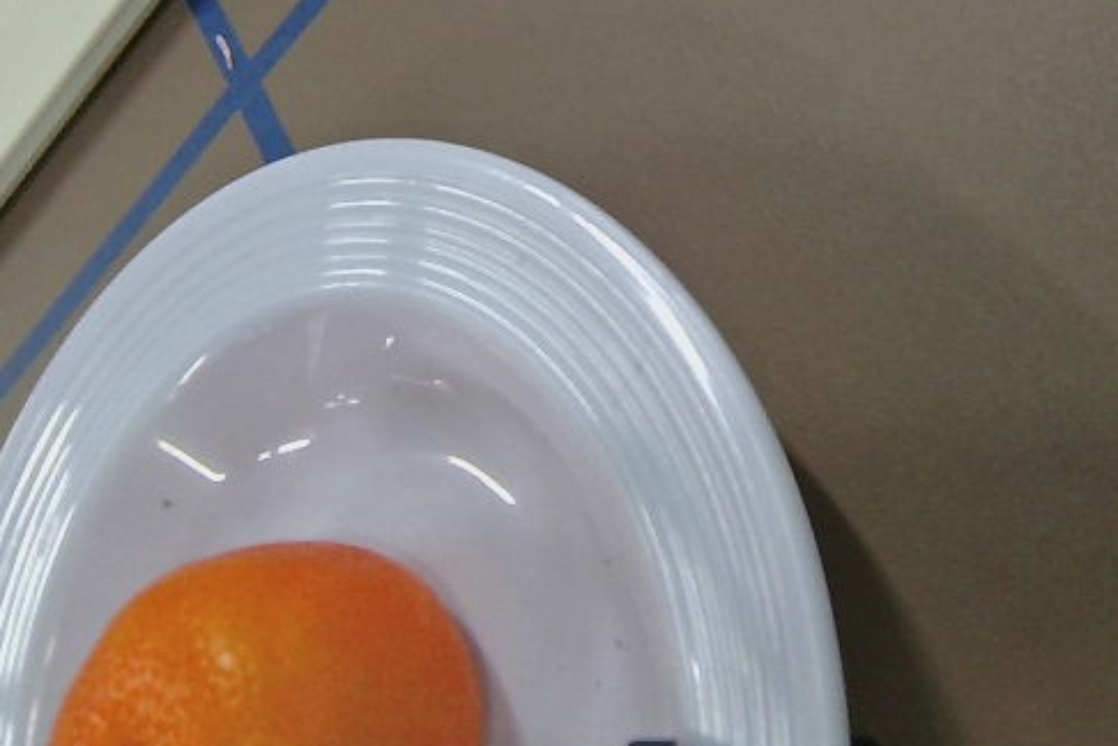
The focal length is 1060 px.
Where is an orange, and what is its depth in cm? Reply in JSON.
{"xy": [281, 659], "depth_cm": 16.5}
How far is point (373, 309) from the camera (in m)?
0.20
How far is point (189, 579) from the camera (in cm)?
17.9
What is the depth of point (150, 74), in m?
0.33
